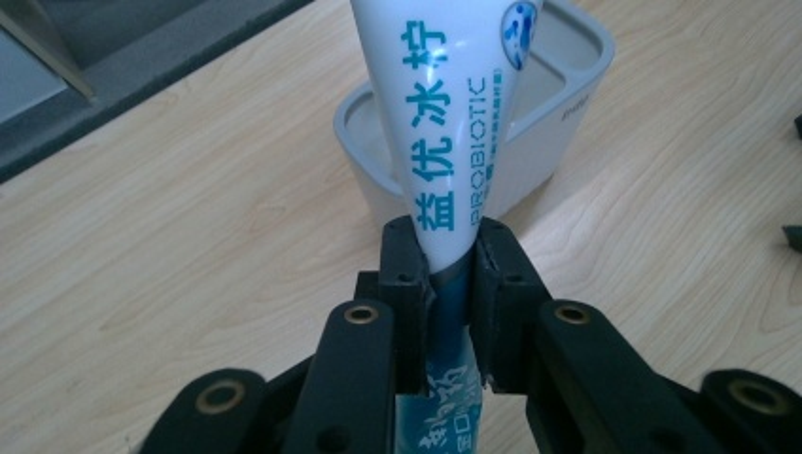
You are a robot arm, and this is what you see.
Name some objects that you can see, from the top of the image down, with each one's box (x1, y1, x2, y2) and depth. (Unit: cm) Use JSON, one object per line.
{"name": "white plastic container", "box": [333, 0, 615, 225], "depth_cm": 23.8}
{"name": "black plastic part", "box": [471, 218, 552, 393], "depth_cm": 9.4}
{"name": "black plastic part", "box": [282, 299, 395, 454], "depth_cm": 6.5}
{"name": "black plastic part", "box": [535, 301, 723, 454], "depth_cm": 6.4}
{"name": "black plastic part", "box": [700, 371, 802, 454], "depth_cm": 6.6}

